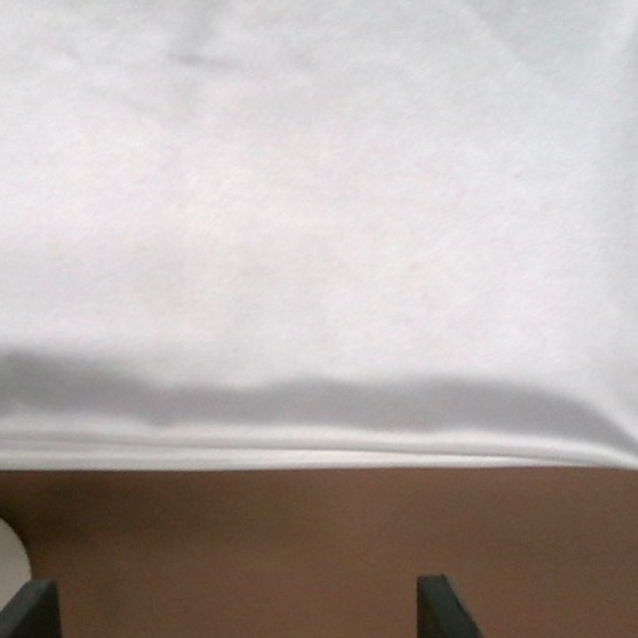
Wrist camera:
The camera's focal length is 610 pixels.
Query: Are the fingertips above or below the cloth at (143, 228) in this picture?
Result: below
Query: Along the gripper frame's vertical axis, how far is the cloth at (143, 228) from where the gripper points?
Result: 4.4in up
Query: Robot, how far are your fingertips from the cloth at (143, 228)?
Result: ~8.2in
